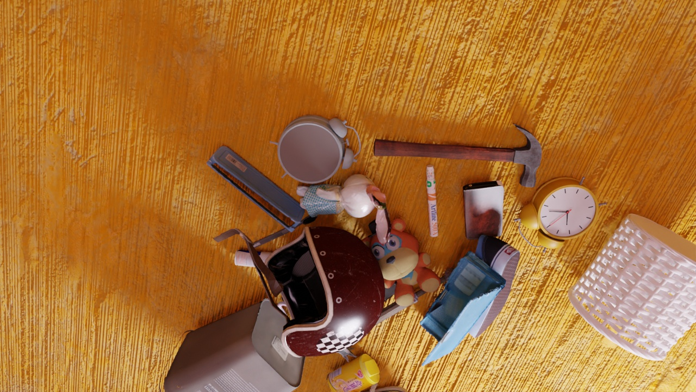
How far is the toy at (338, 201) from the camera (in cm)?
93.8
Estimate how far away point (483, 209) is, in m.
0.93
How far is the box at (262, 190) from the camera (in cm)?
95.5
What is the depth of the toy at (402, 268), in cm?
97.1
